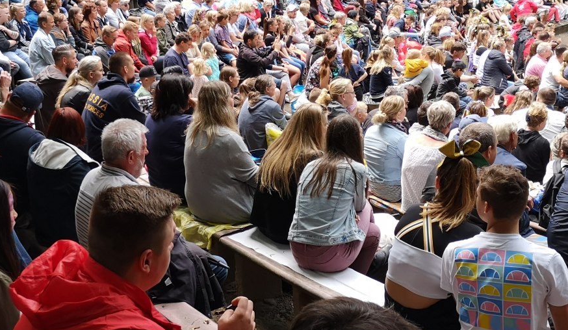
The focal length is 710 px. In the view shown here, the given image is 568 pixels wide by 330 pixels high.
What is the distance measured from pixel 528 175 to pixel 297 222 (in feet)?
11.1

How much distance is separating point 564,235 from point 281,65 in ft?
23.2

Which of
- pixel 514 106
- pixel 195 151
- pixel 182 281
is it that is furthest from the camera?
pixel 514 106

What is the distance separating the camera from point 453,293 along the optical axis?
2.96 meters

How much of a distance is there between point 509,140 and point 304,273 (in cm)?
243

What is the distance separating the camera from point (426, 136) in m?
4.99

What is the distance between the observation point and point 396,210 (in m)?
5.59

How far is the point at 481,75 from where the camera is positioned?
37.7 ft

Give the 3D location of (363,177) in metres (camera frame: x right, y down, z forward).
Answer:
(0.43, 0.07, 3.89)

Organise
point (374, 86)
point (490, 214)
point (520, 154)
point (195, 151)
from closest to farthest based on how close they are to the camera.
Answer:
point (490, 214) → point (195, 151) → point (520, 154) → point (374, 86)

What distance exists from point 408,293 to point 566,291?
0.66 meters

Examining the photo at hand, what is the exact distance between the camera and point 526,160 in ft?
21.3

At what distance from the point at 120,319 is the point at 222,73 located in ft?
18.0

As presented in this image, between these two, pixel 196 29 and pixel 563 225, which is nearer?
pixel 563 225

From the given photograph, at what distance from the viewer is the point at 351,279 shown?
3.90 meters

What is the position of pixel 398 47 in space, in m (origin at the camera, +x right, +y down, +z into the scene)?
(1.99, -2.07, 12.42)

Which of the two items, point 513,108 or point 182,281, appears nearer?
point 182,281

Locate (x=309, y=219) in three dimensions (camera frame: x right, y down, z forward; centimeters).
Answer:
(13, 29, 381)

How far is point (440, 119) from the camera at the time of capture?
5047 millimetres

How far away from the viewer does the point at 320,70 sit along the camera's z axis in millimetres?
9224

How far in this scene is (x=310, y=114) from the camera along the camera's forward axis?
13.6 feet

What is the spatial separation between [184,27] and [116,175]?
9.34 metres

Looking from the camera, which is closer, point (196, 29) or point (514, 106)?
point (514, 106)
